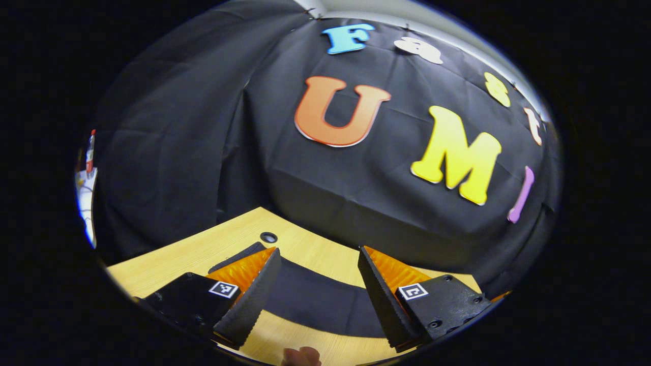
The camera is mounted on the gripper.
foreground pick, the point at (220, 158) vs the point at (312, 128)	The point at (312, 128)
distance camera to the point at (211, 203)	24 inches
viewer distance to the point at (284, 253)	15 inches
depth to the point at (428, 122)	16 inches
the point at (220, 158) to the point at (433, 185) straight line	31 inches
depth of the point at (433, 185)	17 inches
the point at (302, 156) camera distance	20 inches
